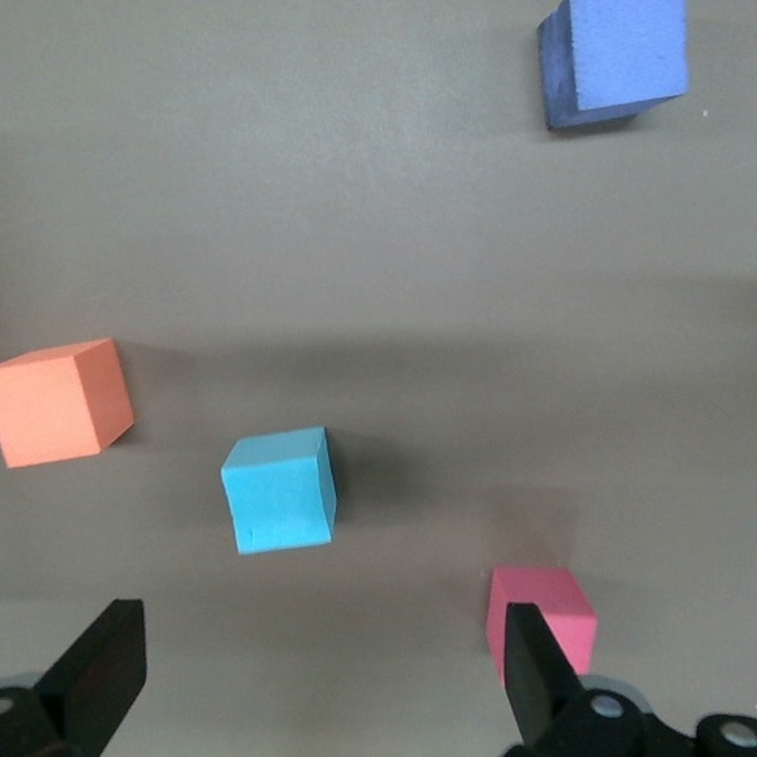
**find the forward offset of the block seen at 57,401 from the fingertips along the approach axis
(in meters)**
0.202

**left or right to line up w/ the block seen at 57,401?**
left

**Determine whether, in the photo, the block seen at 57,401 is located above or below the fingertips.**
above

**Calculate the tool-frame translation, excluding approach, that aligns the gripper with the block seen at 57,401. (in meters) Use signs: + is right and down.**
(-0.174, -0.035)

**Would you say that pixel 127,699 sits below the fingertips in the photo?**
yes

